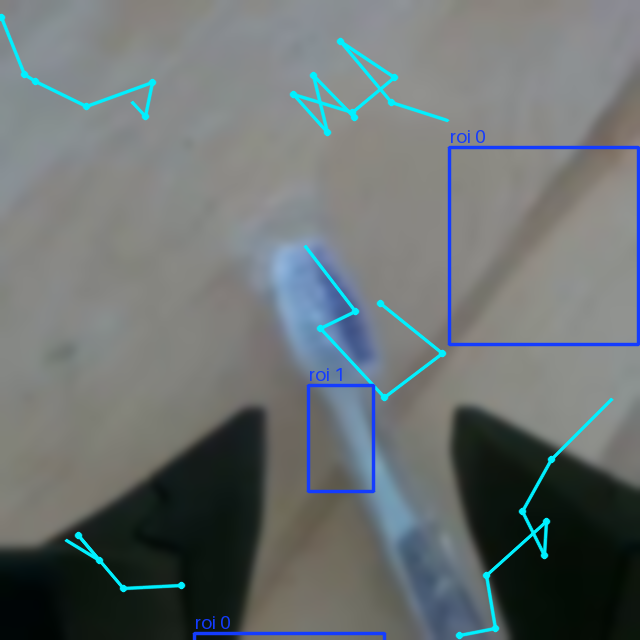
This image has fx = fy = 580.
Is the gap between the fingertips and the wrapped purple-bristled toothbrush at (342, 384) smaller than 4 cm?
Yes

